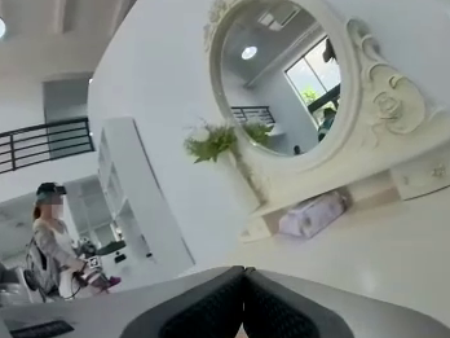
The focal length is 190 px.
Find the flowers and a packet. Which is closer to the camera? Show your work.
Flowers: at (214, 144), depth ≈ 63.3 cm
Packet: at (313, 216), depth ≈ 42.7 cm
Depths: 42.7 < 63.3
Closer: packet
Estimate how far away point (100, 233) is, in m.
2.90
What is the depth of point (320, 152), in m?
0.52
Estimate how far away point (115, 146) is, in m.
1.28
